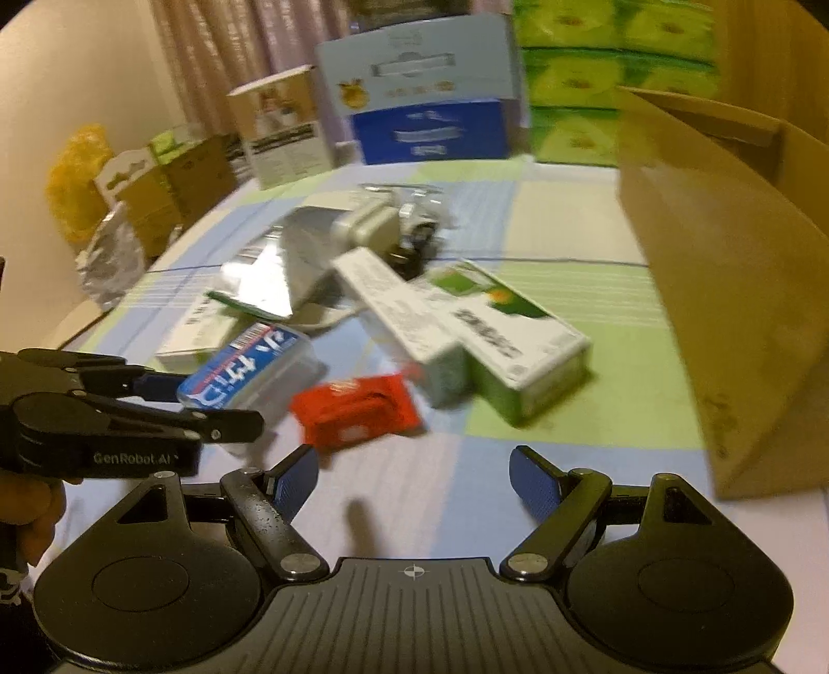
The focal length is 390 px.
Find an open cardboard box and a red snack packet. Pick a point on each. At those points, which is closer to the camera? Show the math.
Open cardboard box: at (726, 290), depth ≈ 13.3 cm
Red snack packet: at (358, 409), depth ≈ 19.3 cm
Comparison: 13.3 < 19.3
Closer: open cardboard box
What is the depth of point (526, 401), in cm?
18.5
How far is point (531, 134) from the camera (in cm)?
42.6
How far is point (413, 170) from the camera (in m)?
0.497
